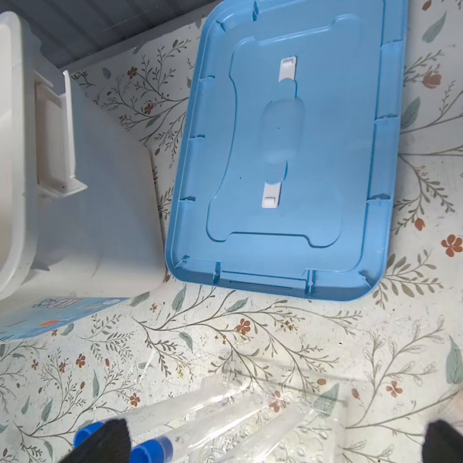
- If a point cloud filter discards everything beyond a cutoff distance, which of the blue-capped test tube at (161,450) or the blue lid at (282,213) could survive while the other is cut?
(A) the blue lid (B) the blue-capped test tube
- B
- Reading the image line by line, starting at the top like a page of text, which of the blue-capped test tube or the blue lid comes later?
(A) the blue-capped test tube (B) the blue lid
- A
- Suppose a robot drags the blue-capped test tube a little to the right. Relative to the image, is that away from the centre or toward the centre?
(A) away from the centre (B) toward the centre
- B
- If the camera image were accidentally flipped horizontally once, which side of the gripper would the blue-capped test tube be on, left or right?
(A) right (B) left
- A
